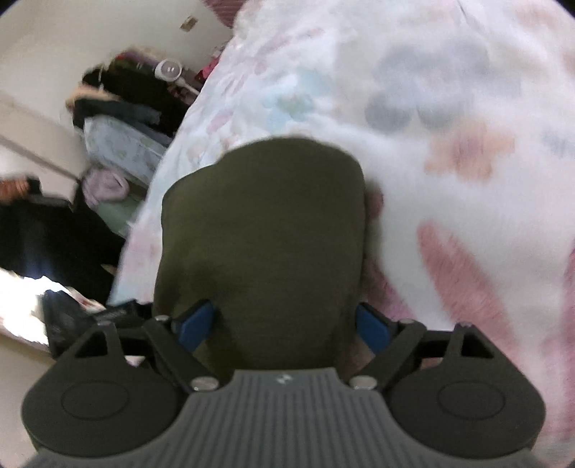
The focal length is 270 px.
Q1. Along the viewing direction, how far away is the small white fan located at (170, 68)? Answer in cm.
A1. 187.3 centimeters

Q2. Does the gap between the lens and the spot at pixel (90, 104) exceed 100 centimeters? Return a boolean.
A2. True

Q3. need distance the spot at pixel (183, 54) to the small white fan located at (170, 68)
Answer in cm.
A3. 40.7 centimeters

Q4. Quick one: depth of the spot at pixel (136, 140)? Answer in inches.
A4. 68.0 inches

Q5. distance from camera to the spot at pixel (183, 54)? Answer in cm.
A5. 208.9 centimeters

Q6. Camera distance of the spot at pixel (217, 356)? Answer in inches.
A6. 4.9 inches

